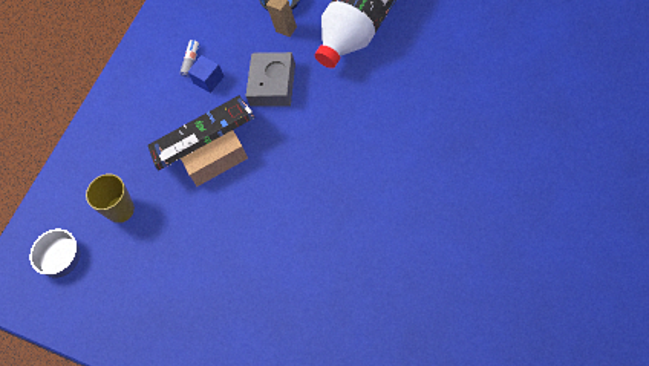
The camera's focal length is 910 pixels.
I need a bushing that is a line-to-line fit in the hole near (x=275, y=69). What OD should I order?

26 millimetres

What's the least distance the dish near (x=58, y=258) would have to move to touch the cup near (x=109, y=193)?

41 millimetres

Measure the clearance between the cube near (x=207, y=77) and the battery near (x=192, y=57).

8 millimetres

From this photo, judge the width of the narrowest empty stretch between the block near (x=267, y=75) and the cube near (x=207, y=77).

40 millimetres

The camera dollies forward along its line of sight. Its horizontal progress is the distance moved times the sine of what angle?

27 deg

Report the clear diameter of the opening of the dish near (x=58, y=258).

53 millimetres

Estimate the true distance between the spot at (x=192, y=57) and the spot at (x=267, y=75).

113 millimetres

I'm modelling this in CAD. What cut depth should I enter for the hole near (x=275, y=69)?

6 millimetres

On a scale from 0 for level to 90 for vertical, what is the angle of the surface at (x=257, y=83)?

2 deg

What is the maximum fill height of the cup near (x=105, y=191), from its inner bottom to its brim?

49 millimetres

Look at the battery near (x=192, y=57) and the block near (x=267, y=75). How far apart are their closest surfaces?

82 millimetres

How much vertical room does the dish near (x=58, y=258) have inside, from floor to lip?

18 millimetres

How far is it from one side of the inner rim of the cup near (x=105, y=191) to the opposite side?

44 millimetres

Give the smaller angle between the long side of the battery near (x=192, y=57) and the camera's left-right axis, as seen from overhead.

79 deg

